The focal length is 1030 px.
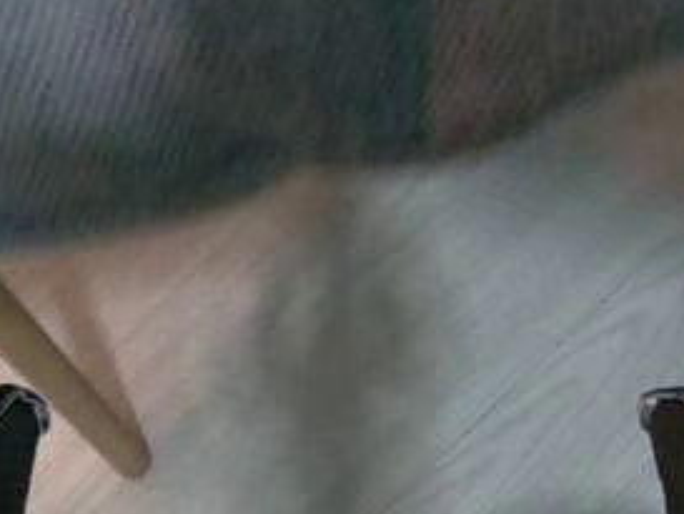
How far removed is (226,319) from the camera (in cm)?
60.3

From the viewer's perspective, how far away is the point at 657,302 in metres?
0.562

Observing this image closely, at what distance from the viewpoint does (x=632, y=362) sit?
1.833 feet

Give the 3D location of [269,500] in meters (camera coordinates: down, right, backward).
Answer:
(0.138, -0.042, -0.576)

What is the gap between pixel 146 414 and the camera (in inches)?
23.56

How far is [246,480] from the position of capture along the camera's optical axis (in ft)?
1.906

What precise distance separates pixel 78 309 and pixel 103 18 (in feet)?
1.770

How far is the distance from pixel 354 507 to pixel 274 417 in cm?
6.9

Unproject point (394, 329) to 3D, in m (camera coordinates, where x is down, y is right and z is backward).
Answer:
(0.041, 0.029, -0.584)

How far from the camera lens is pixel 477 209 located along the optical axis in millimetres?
588

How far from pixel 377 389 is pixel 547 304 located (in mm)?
106

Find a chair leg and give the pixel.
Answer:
(43, 374)

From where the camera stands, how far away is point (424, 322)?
1.911 ft

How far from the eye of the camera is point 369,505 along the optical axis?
56.6cm

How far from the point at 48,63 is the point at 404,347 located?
19.18 inches
